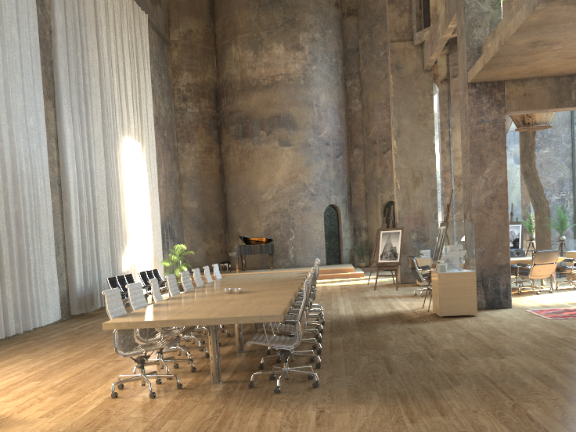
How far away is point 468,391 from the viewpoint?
5.87 metres

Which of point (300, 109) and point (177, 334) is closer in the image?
point (177, 334)

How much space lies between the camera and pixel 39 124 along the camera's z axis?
1316 centimetres

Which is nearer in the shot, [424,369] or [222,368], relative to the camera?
[424,369]

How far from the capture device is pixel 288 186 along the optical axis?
84.0 ft

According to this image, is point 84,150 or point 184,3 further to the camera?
point 184,3

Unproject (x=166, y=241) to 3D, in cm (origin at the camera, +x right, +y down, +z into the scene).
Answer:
(-413, 87, 2325)

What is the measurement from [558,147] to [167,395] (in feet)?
48.5

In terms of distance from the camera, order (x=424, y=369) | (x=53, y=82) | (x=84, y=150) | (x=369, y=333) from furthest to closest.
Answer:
(x=84, y=150), (x=53, y=82), (x=369, y=333), (x=424, y=369)

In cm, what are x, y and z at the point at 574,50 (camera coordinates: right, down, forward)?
(408, -233, 1024)

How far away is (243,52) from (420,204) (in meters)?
10.7

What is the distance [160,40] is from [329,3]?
657 cm

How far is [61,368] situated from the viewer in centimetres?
816

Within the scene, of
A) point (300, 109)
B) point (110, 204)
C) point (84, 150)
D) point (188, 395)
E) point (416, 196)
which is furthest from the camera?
point (300, 109)

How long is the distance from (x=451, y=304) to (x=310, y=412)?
6053 mm

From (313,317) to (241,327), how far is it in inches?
102

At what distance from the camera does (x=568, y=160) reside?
1818cm

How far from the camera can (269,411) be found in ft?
18.2

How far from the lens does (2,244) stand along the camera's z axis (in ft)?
36.6

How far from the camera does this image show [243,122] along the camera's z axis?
85.9 ft

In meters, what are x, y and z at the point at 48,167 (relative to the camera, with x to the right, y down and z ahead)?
(-4.80, -0.96, 13.86)

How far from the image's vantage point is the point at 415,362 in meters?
7.33

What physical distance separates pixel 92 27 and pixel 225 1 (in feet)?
35.1
